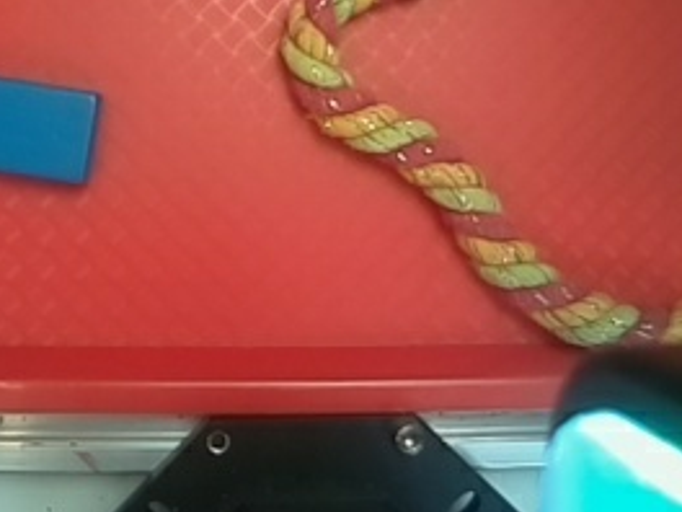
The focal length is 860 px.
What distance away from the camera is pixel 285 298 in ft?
0.869

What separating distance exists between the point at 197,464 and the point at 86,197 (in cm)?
8.5

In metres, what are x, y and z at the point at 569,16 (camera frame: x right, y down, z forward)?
(0.072, -0.074, 0.269)

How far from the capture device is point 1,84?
242mm

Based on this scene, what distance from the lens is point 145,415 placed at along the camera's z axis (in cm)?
25.4

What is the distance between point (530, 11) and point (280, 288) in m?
0.116

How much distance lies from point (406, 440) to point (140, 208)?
10.4cm

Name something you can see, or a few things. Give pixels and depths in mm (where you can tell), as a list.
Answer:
- red tray (220, 301): 263 mm
- blue block (3, 125): 244 mm
- multicoloured rope (440, 161)

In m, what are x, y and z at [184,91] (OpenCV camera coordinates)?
(-0.047, -0.050, 0.256)

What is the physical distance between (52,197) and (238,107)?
0.209ft

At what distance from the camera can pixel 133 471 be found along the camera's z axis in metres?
0.265

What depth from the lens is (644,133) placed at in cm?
27.5

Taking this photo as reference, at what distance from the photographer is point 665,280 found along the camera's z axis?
10.98 inches

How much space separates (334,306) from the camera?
0.267 metres

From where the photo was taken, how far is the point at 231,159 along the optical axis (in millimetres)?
259
